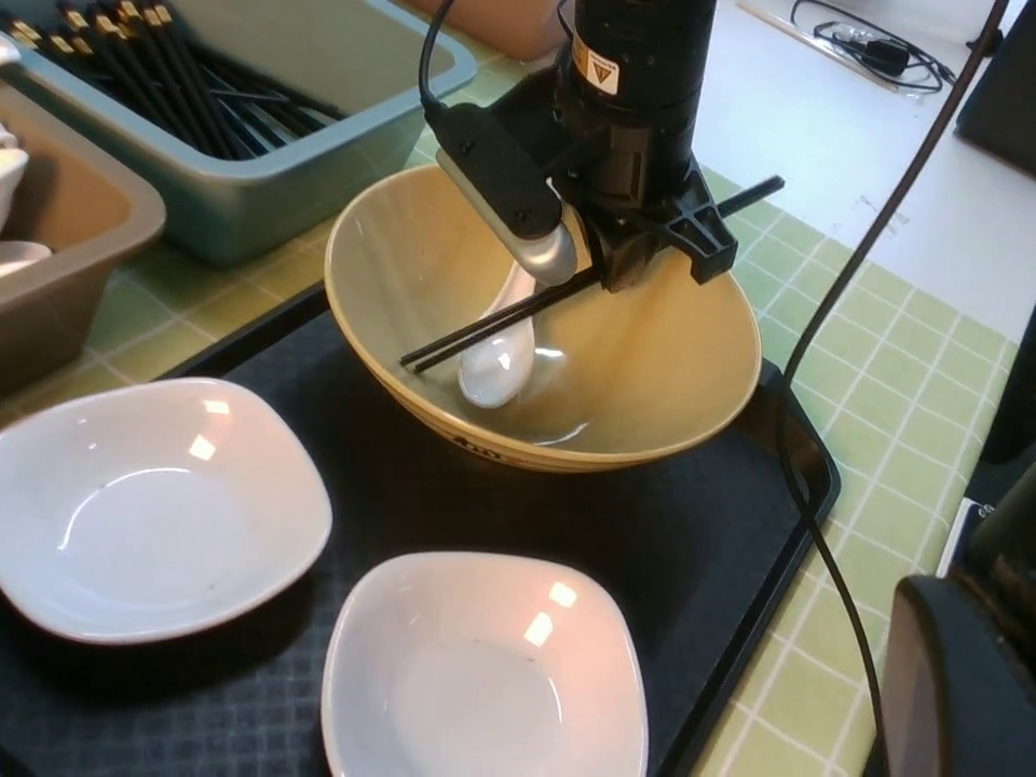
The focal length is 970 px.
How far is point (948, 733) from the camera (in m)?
0.08
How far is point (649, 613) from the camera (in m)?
0.46
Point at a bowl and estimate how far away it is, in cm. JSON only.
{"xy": [649, 349], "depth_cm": 54.7}
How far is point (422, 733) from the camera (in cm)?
38.6
